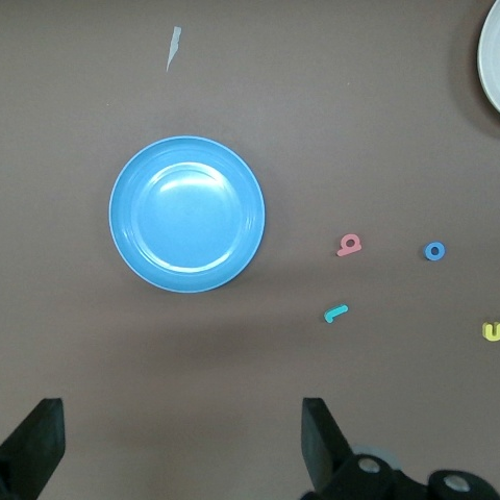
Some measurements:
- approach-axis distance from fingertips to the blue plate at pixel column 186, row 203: 37.3cm.
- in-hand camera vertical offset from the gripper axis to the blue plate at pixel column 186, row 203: 9.6cm up.
